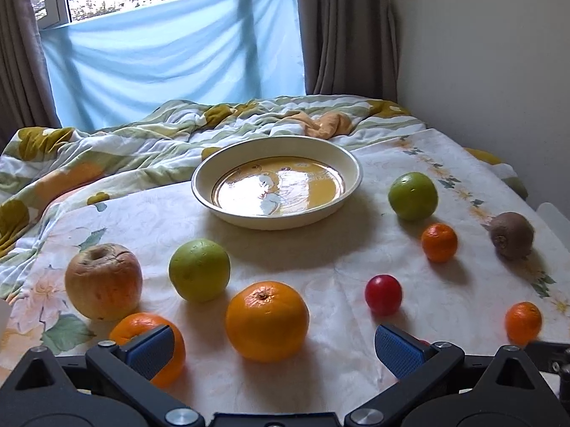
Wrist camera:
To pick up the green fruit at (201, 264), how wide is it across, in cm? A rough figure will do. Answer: 5 centimeters
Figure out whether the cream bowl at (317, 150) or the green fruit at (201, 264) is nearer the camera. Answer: the green fruit
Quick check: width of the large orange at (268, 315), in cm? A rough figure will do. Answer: 5 centimeters
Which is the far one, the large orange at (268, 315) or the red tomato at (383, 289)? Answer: the red tomato
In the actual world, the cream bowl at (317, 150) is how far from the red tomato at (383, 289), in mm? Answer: 245 millimeters
